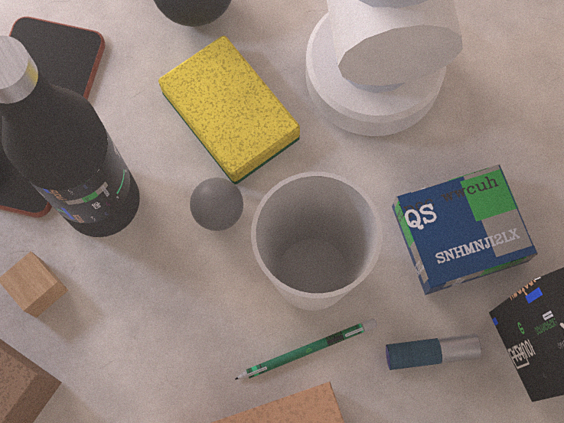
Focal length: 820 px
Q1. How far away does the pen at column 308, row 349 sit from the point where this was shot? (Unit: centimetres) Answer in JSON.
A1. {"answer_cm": 59.3}

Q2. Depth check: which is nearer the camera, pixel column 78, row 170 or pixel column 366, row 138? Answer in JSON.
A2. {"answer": "pixel column 78, row 170"}

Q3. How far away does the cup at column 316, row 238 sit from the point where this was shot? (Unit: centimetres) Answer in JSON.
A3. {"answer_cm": 61.8}

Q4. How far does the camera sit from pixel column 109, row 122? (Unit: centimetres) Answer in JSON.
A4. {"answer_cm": 65.4}

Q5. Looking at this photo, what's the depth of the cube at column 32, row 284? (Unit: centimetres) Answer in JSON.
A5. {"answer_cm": 58.5}

